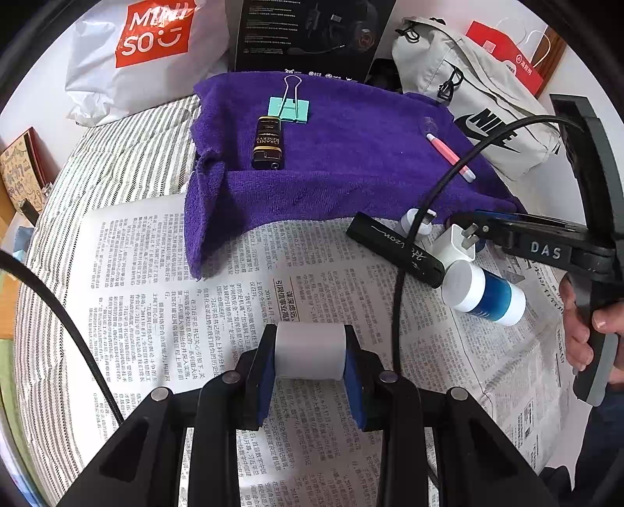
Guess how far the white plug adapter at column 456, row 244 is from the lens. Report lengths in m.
0.150 m
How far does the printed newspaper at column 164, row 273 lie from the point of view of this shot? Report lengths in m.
0.126 m
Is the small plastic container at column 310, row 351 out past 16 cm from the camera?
nope
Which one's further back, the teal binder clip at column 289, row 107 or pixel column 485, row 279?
the teal binder clip at column 289, row 107
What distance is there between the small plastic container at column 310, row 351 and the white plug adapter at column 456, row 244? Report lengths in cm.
13.1 cm
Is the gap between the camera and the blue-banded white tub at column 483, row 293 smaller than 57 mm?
nope
